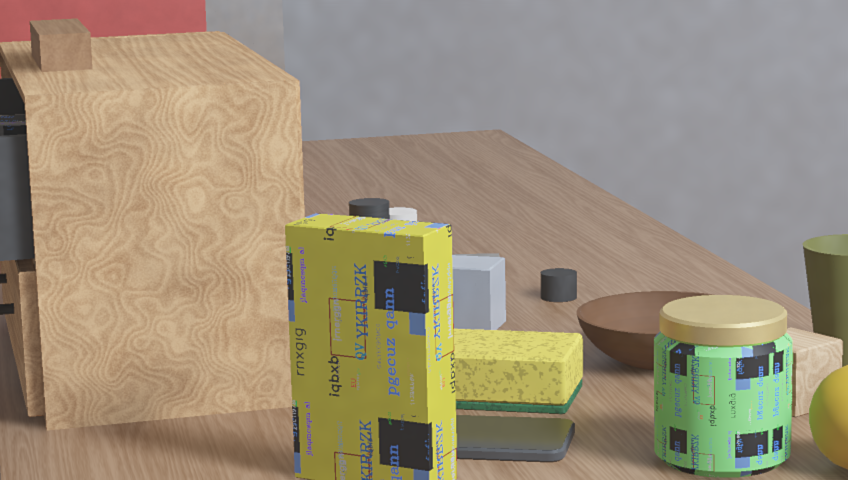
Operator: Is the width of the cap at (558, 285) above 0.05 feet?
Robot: Yes.
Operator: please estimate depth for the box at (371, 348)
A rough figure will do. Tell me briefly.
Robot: I'd say 4 feet.
